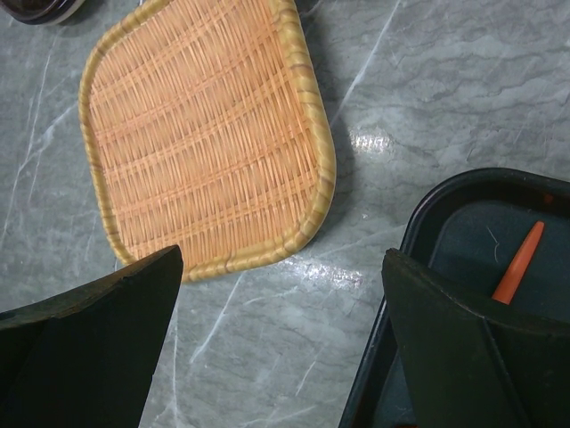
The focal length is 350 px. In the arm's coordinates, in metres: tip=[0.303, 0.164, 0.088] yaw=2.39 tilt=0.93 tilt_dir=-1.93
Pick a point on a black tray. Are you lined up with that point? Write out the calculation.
Black tray: at (418, 214)
Going straight down, the gripper lands at: (341, 236)
Offset right in the picture ~ 0.049 m
Offset up in the picture ~ 0.017 m
Picture right, in the arm's axes = (cos(yaw), sin(yaw)) = (cos(2.39), sin(2.39)) = (-0.731, 0.683)
Picture up, in the arm's axes = (-sin(yaw), cos(yaw)) = (-0.683, -0.731)
Move = offset right * picture right + offset up * picture up = 0.049 * (-0.731, 0.683) + 0.017 * (-0.683, -0.731) = (-0.047, 0.021) m
Target = tip + move = (0.303, 0.164) + (-0.047, 0.021) = (0.256, 0.185) m
Distance to move = sqrt((-0.047)**2 + 0.021**2) = 0.051 m
Lined up (within 0.02 m)? 0.051 >= 0.02, so no
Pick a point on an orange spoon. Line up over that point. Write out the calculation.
Orange spoon: at (518, 261)
Going straight down, the gripper lands at: (341, 236)
Offset right in the picture ~ 0.094 m
Offset up in the picture ~ -0.007 m
Picture right, in the arm's axes = (cos(yaw), sin(yaw)) = (cos(2.39), sin(2.39)) = (-0.731, 0.683)
Picture up, in the arm's axes = (-sin(yaw), cos(yaw)) = (-0.683, -0.731)
Move = offset right * picture right + offset up * picture up = 0.094 * (-0.731, 0.683) + (-0.007) * (-0.683, -0.731) = (-0.064, 0.069) m
Target = tip + move = (0.303, 0.164) + (-0.064, 0.069) = (0.239, 0.233) m
Distance to move = sqrt((-0.064)**2 + 0.069**2) = 0.094 m
Already lined up (within 0.02 m)? 0.094 >= 0.02, so no
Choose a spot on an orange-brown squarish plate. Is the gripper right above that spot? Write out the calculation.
Orange-brown squarish plate: at (209, 142)
Going straight down, the gripper lands at: (341, 236)
Offset right in the picture ~ -0.093 m
Offset up in the picture ~ 0.063 m
Picture right, in the arm's axes = (cos(yaw), sin(yaw)) = (cos(2.39), sin(2.39)) = (-0.731, 0.683)
Picture up, in the arm's axes = (-sin(yaw), cos(yaw)) = (-0.683, -0.731)
Move = offset right * picture right + offset up * picture up = -0.093 * (-0.731, 0.683) + 0.063 * (-0.683, -0.731) = (0.025, -0.110) m
Target = tip + move = (0.303, 0.164) + (0.025, -0.110) = (0.328, 0.054) m
Distance to move = sqrt(0.025**2 + (-0.110)**2) = 0.113 m
Lined up (within 0.02 m)? 0.113 >= 0.02, so no
